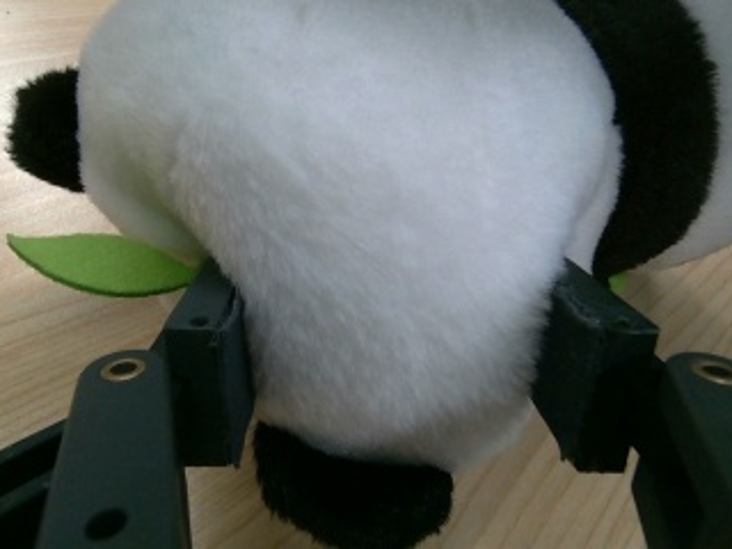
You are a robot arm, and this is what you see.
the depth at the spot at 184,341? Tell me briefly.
Depth: 71 millimetres.
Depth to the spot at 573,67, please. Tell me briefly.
I'd estimate 100 millimetres.
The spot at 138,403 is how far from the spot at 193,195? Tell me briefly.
Roughly 35 millimetres in a straight line.
